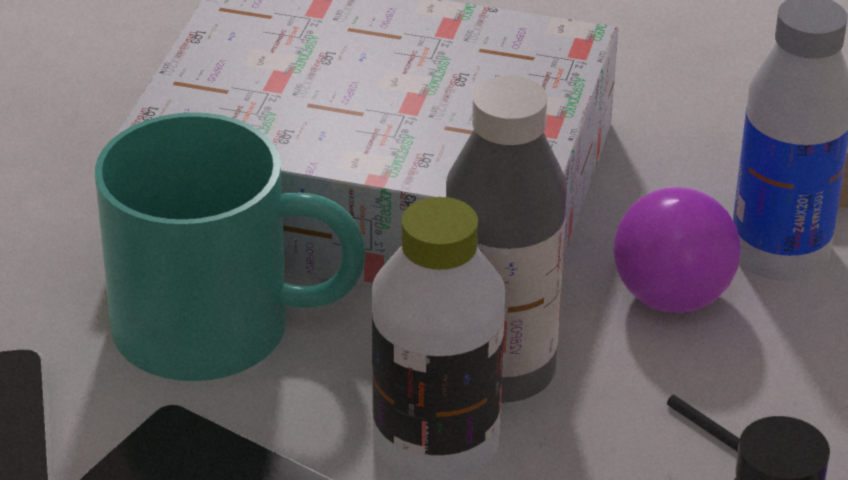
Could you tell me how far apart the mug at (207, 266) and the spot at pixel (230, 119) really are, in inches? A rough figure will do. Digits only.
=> 3
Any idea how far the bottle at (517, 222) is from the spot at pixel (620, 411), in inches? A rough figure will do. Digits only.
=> 4
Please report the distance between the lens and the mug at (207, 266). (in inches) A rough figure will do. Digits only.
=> 37
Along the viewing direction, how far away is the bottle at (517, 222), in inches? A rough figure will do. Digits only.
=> 36
